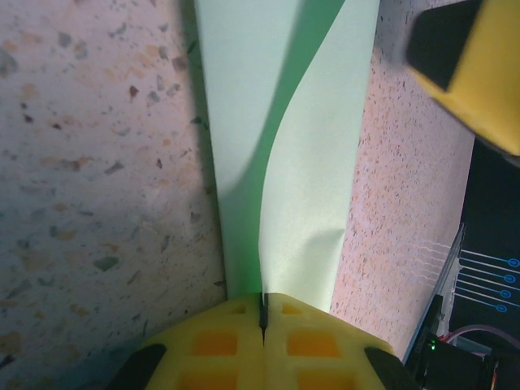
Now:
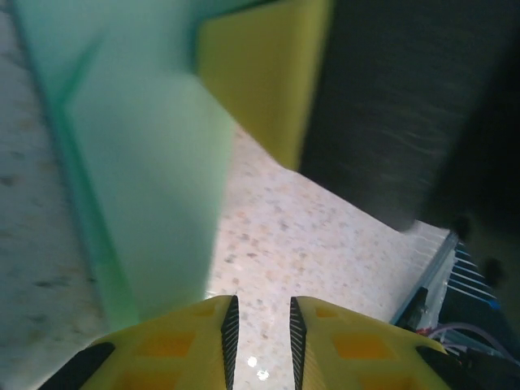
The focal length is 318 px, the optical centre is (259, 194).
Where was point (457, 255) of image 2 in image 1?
[461, 263]
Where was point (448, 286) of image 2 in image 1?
[456, 294]
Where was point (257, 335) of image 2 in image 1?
hidden
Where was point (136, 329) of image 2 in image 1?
on the gripper
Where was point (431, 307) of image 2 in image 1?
[444, 315]
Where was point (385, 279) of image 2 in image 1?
[413, 285]
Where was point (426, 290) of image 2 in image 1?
[441, 297]
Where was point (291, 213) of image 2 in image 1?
[359, 220]
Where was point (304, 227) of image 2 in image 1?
[366, 233]
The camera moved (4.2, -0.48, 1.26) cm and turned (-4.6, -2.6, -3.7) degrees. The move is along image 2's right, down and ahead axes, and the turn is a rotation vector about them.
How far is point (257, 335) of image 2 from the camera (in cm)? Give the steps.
Same point in image 1: hidden, so can't triangulate
Depth by eye: about 15.1 cm
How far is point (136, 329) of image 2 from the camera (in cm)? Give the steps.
Same point in image 1: it moves with the camera, so can't triangulate
Depth by eye: about 6.9 cm
